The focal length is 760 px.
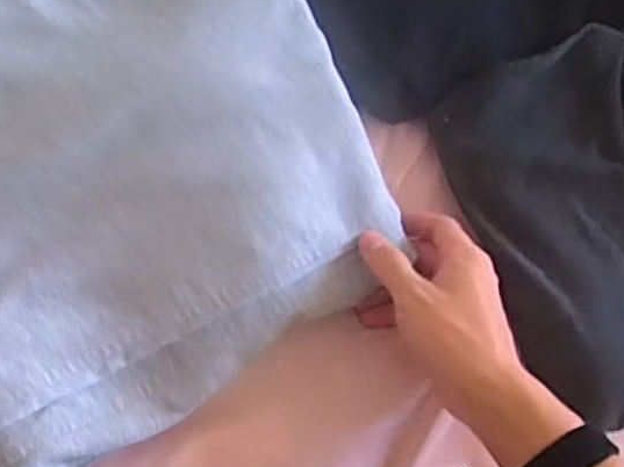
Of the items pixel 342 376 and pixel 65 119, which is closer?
pixel 65 119

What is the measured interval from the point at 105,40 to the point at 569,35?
12.74 inches

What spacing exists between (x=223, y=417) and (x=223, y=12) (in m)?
0.261

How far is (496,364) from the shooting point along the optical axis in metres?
0.436

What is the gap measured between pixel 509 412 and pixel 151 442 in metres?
0.217

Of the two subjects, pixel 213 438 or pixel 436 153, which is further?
pixel 436 153

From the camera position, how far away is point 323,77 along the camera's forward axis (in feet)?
1.638

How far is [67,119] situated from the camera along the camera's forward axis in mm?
448

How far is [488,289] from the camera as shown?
475 mm

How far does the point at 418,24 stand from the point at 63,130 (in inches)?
10.03

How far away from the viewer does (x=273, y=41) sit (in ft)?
1.614

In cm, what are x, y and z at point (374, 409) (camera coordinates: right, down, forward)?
(4.1, 11.9, 51.0)

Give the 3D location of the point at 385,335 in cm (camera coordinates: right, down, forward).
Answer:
(4.8, 7.0, 52.0)

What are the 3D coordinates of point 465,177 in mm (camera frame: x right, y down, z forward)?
(104, -38, 546)

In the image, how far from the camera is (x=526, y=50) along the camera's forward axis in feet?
1.840

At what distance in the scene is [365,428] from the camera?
1.662 ft

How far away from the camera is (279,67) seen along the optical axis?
0.488m

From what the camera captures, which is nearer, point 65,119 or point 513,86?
point 65,119

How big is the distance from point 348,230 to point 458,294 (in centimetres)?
8.1

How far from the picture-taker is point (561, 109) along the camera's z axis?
55.5 cm
